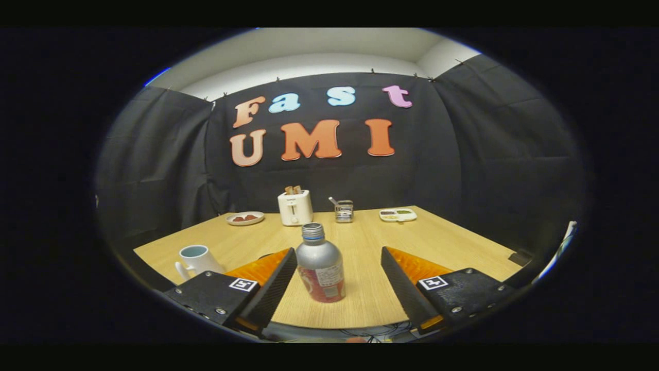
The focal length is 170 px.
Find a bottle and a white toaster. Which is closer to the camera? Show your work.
Bottle: at (319, 254), depth ≈ 21.9 cm
White toaster: at (296, 212), depth ≈ 75.0 cm
Comparison: 21.9 < 75.0
Closer: bottle
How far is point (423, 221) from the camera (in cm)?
64.2
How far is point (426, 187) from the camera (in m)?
0.943
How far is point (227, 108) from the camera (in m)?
1.005
